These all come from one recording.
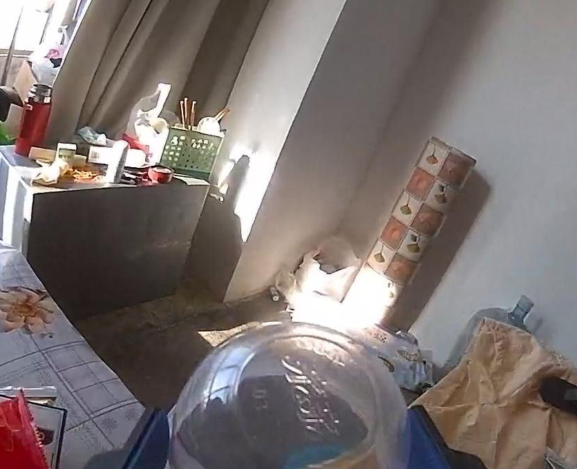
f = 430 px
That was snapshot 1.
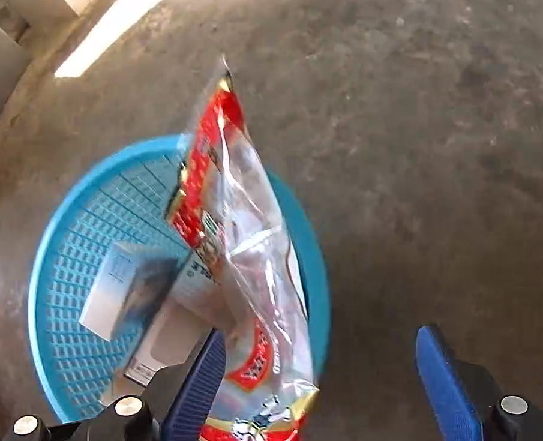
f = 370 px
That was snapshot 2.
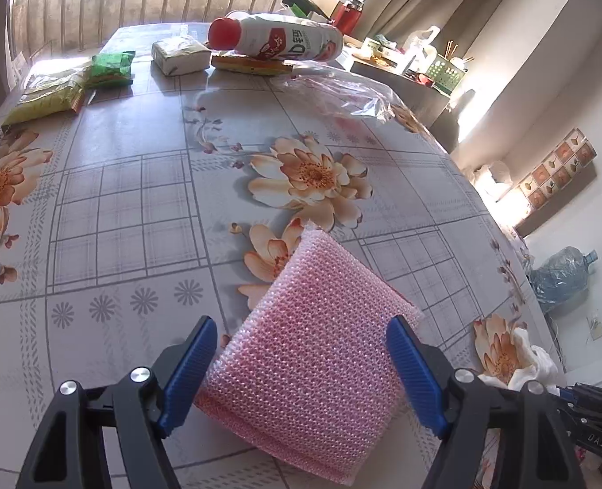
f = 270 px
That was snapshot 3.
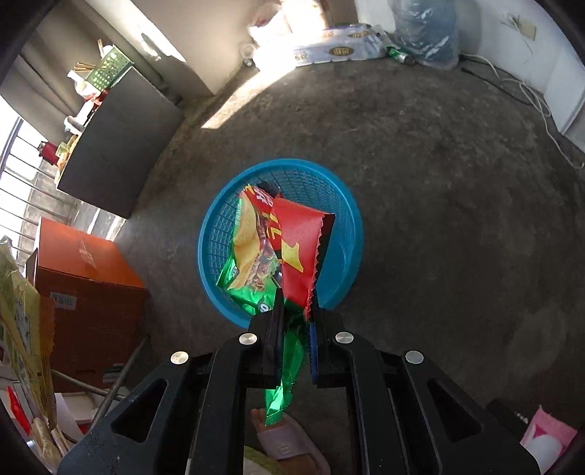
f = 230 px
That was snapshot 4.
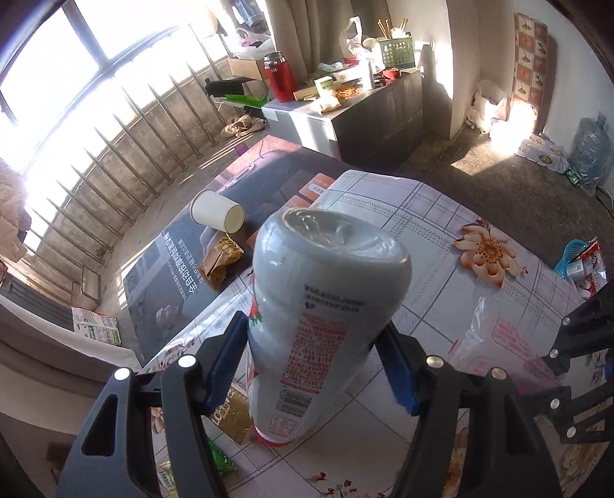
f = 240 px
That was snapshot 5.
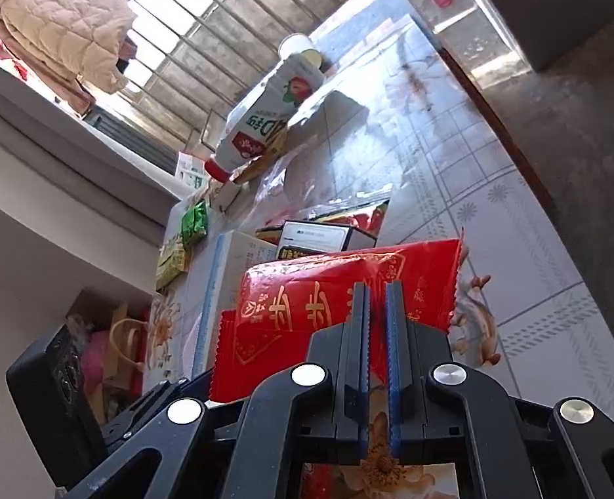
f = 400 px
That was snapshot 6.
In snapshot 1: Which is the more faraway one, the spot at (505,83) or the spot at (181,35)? The spot at (505,83) is deeper.
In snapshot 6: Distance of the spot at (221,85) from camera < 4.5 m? yes
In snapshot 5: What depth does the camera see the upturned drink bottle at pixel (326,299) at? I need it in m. That's 0.07 m.
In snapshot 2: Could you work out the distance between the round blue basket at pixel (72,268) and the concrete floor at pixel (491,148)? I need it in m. I'd say 0.49 m.
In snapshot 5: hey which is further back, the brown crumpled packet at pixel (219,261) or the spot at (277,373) It's the brown crumpled packet at pixel (219,261).
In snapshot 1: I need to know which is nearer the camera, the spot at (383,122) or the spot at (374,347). It looks like the spot at (374,347) is nearer.
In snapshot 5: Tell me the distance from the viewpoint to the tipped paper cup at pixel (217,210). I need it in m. 0.37 m from the camera.
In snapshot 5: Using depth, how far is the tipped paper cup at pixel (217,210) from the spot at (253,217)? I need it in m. About 0.06 m, straight-line.
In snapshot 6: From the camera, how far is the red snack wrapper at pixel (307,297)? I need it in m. 0.15 m from the camera.
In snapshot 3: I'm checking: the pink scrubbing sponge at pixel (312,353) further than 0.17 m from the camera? no
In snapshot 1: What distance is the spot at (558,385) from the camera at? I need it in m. The depth is 0.23 m.
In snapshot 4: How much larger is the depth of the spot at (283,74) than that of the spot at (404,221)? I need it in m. by 0.27 m
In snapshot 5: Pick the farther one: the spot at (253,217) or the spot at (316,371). The spot at (253,217) is farther.
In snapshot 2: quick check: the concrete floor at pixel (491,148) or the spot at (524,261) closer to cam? The nearer one is the spot at (524,261).
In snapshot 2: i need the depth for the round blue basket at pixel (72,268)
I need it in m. I'd estimate 0.28 m.
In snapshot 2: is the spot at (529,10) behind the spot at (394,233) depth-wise yes
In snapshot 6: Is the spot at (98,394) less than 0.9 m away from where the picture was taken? no
